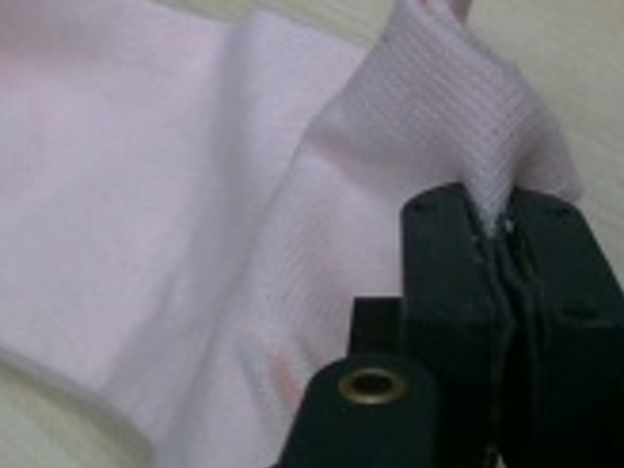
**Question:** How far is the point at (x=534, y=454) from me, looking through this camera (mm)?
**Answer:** 75 mm.

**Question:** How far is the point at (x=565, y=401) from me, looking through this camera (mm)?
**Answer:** 73 mm.

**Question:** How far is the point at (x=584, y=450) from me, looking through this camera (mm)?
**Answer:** 74 mm.

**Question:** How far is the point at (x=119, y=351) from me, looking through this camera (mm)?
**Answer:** 166 mm.

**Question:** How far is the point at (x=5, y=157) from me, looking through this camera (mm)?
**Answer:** 187 mm.

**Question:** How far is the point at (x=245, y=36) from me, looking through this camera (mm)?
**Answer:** 180 mm.

